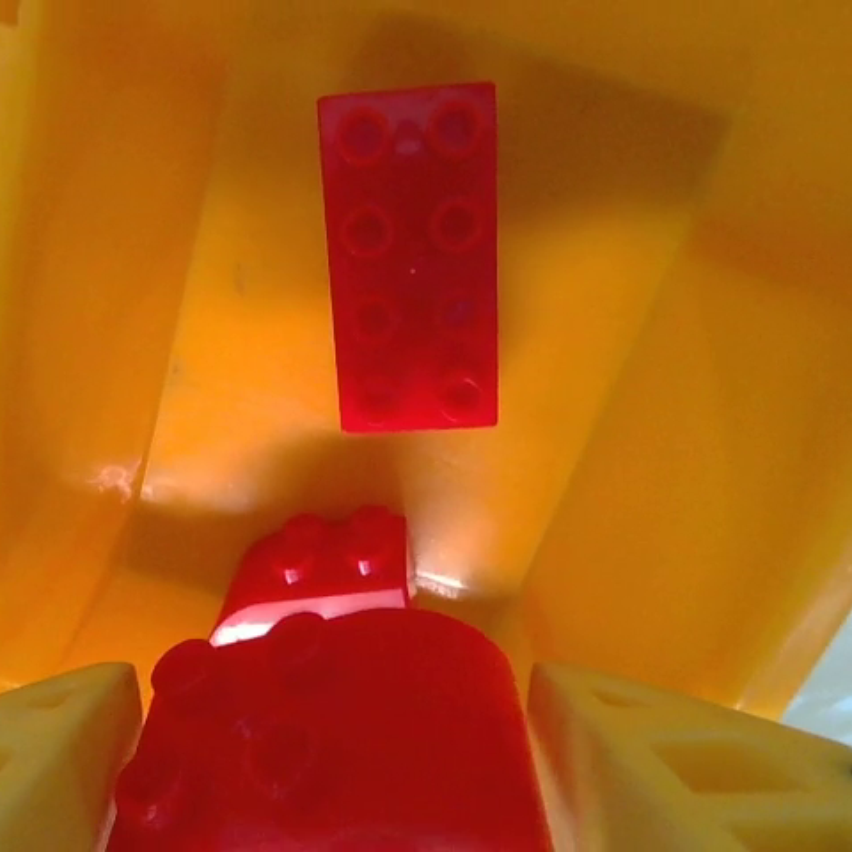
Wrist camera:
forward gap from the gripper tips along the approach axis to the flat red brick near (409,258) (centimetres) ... 5.9
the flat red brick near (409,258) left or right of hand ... right
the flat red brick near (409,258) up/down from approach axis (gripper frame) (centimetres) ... 4.6 up
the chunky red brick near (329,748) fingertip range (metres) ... 0.017
